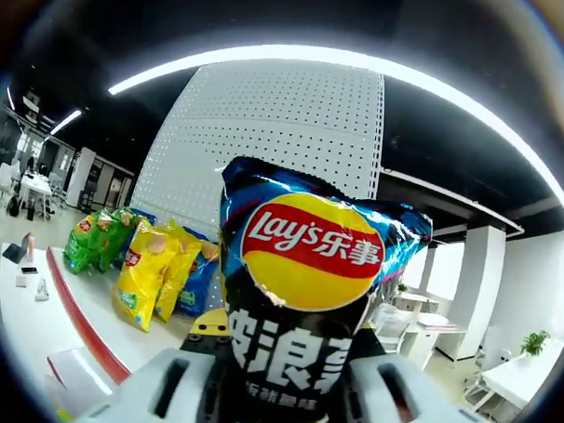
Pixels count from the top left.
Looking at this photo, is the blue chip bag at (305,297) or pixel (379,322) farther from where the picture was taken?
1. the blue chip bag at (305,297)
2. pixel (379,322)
2
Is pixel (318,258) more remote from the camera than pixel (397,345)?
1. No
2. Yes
1
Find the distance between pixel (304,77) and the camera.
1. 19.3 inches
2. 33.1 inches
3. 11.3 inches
1
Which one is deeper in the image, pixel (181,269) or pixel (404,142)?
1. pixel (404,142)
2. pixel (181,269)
1
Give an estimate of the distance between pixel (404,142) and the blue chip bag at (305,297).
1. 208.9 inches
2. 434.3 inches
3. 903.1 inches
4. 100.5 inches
4
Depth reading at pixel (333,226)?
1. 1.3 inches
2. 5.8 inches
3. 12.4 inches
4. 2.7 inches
4
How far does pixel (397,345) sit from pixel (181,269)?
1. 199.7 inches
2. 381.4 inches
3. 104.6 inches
3
